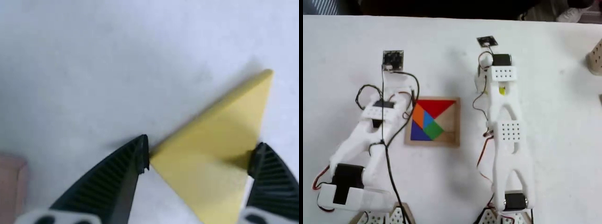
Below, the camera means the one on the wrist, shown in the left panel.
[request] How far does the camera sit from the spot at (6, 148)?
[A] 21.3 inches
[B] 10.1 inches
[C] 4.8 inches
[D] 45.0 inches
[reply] [C]
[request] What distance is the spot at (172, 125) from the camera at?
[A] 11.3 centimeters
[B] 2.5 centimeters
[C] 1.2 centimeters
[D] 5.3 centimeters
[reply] [A]
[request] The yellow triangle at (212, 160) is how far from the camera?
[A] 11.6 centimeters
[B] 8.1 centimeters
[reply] [A]
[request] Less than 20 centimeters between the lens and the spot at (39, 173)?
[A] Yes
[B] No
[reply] [A]
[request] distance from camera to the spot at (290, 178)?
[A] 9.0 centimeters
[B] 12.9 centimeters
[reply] [A]
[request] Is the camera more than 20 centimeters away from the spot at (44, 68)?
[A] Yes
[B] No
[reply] [B]
